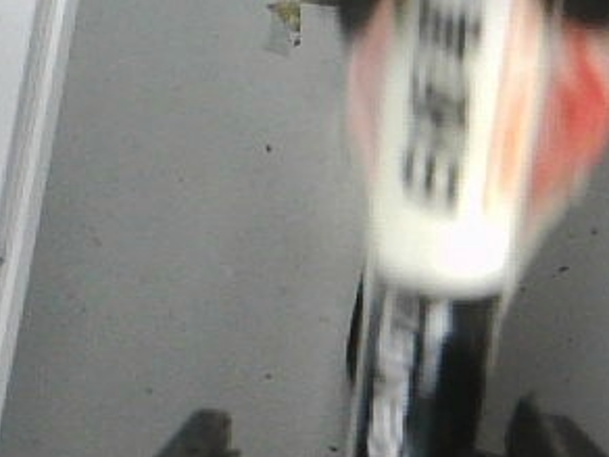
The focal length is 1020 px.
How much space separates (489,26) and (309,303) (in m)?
0.96

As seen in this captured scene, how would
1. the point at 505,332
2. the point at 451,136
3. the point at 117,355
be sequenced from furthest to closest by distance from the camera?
the point at 117,355
the point at 505,332
the point at 451,136

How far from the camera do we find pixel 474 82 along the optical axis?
89 mm

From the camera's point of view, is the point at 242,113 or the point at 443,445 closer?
the point at 443,445

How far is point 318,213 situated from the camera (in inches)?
41.09

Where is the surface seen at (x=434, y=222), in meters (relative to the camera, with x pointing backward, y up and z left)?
(-0.096, 0.001, -0.012)

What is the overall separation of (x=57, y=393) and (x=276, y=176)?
30.2 cm

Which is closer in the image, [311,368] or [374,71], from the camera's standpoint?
[374,71]

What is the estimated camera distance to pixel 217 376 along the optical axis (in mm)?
1034

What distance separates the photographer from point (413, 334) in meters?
0.10

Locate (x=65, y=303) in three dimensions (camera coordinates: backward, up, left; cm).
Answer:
(-102.4, -7.4, 23.2)

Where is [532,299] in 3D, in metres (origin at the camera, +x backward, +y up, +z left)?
(-0.792, -0.056, -0.180)

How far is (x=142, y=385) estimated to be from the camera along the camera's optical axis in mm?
1029

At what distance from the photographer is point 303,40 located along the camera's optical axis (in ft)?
3.45

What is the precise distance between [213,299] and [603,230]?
1.472 ft

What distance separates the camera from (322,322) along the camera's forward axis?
3.414 feet

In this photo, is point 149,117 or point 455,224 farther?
point 149,117

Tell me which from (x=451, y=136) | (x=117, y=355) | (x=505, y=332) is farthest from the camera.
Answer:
(x=117, y=355)

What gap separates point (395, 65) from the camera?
0.09 m

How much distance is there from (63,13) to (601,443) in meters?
0.47

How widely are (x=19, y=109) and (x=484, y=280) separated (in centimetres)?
28.9

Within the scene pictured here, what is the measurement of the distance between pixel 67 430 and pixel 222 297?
19.7 cm

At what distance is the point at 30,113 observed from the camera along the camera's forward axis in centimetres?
36.5
